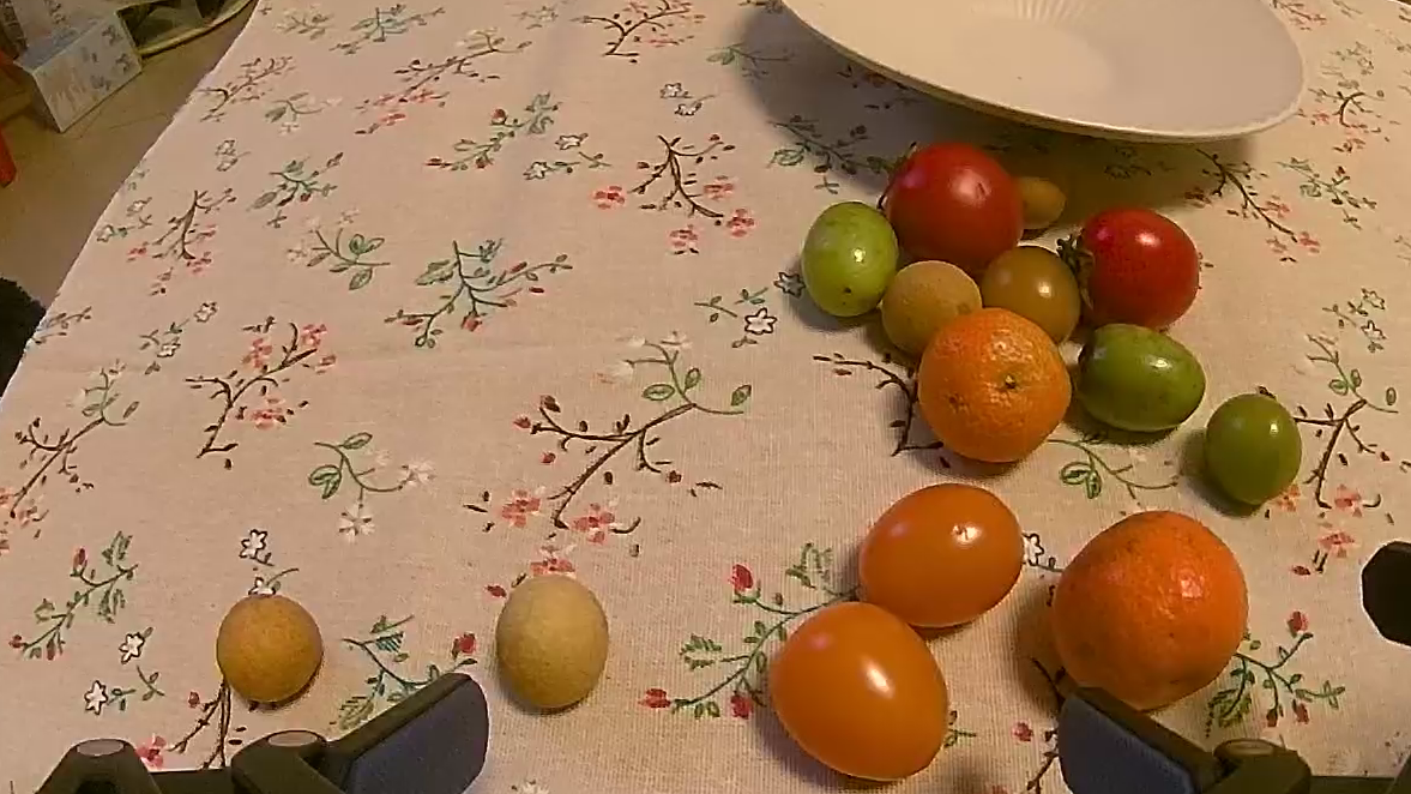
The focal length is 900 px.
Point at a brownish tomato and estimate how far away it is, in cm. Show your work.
Position in the image: (856, 683)
Endpoints: (793, 633), (934, 755)
Apparent span = √((934 − 793)² + (755 − 633)²) = 186 px
True span ≈ 3.7 cm
Depth = focal length × true span / apparent span = 900 × 3.7 / 186 = 17.9 cm
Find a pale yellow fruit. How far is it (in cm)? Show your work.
Position in the image: (549, 639)
Endpoints: (551, 575), (551, 710)
Apparent span = 710 − 575 = 135 px
True span ≈ 2.9 cm
Depth = focal length × true span / apparent span = 900 × 2.9 / 135 = 19.3 cm
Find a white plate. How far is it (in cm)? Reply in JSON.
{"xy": [995, 1], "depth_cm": 33.4}
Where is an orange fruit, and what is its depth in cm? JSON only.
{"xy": [1149, 607], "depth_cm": 16.1}
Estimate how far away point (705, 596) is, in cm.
20.1
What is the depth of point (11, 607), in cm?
19.5
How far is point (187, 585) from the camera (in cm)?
20.2
